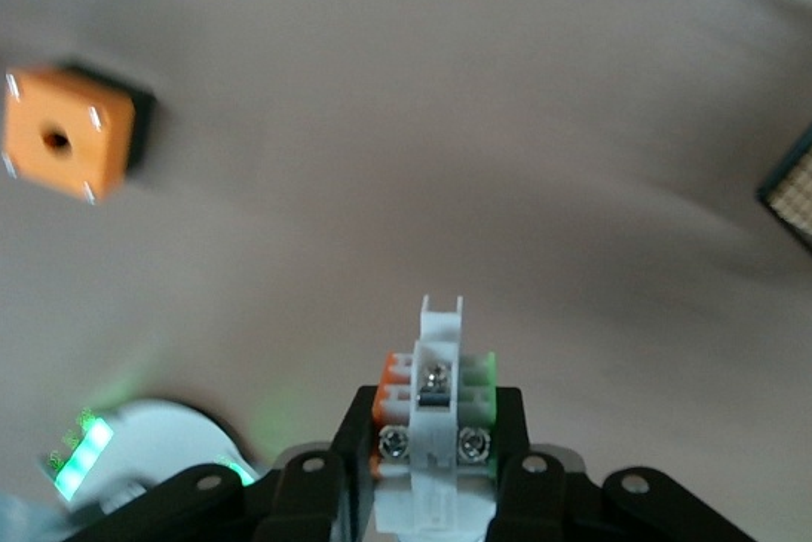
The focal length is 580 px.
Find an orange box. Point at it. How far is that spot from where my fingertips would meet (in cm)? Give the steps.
Where the fingertips would meet: at (437, 440), depth ≈ 16.4 cm
Orange box: at (69, 134), depth ≈ 42.1 cm
Forward = object depth − fingertip depth = 42.1 − 16.4 = 25.7 cm
Right of the fingertips ≈ -28.8 cm
Down from the fingertips ≈ -12.8 cm
Straight-line distance = √(forward² + right² + down²) = √(25.7² + (-28.8)² + (-12.8)²) = 40.7 cm
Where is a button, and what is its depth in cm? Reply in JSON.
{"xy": [435, 444], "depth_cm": 13.0}
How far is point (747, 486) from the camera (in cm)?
65.6
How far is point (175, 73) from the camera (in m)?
0.459
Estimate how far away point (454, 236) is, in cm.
51.9
